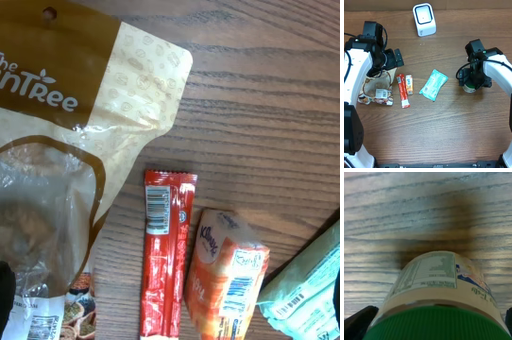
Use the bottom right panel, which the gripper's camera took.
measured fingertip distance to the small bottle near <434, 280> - 1.3 in
